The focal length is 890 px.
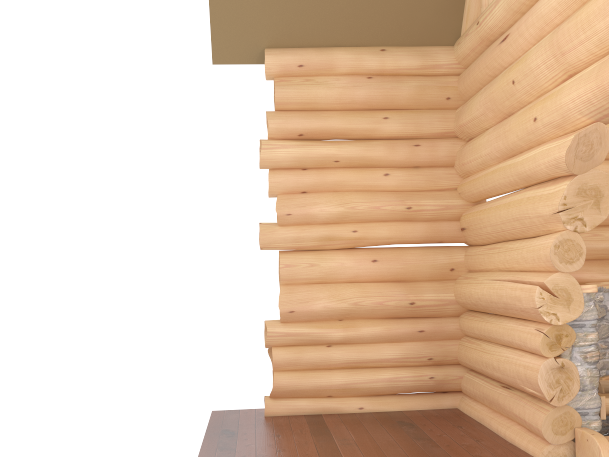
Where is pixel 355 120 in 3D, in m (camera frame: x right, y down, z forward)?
(0.61, -1.28, 10.61)

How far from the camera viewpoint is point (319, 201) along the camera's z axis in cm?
1059

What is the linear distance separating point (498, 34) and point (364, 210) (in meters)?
2.60

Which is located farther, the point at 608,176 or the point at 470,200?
the point at 470,200

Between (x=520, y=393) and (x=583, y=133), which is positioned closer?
(x=583, y=133)

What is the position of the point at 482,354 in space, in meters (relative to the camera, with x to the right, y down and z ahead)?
(1.94, 1.37, 9.52)

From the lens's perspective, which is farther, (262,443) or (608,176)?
(262,443)

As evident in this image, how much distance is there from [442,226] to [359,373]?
204cm

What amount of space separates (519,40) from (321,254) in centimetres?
365

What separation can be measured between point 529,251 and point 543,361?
110 cm

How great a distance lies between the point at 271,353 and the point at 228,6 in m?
4.14

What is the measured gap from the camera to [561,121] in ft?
23.2

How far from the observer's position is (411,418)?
9.96 metres

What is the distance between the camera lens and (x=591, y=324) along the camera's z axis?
7668 millimetres

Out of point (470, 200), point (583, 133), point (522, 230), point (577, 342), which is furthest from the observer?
point (470, 200)

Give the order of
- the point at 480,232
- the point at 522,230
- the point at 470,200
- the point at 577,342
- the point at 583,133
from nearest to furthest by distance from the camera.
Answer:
the point at 583,133, the point at 577,342, the point at 522,230, the point at 480,232, the point at 470,200

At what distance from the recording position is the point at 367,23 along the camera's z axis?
1059 centimetres

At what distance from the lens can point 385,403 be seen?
34.6 feet

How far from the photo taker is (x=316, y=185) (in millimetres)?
10628

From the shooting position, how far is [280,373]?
1053cm

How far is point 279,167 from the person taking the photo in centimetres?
1061

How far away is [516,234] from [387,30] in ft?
10.8

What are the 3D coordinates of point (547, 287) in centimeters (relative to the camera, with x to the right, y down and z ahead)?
(211, 51, 760)
